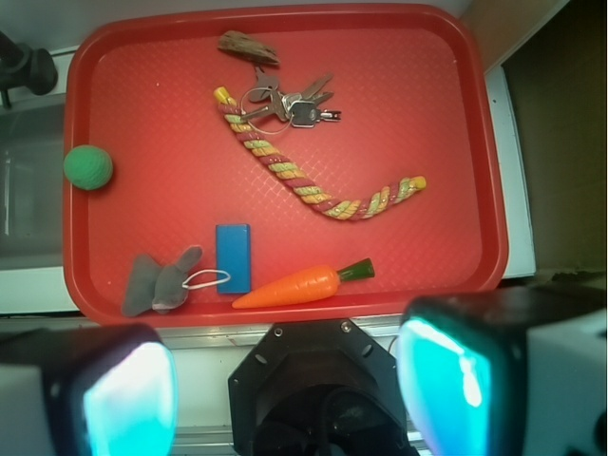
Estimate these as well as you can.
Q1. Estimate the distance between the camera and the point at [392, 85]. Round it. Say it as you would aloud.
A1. Twelve inches.

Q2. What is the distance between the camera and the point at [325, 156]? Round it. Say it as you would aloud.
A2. Twelve inches.

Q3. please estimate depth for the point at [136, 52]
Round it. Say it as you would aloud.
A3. Twelve inches.

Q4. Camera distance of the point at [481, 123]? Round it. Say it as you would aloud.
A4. Eleven inches.

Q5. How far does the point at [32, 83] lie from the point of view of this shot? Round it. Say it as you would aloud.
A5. Eleven inches.

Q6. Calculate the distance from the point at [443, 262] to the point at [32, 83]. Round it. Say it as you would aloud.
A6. Seventeen inches.

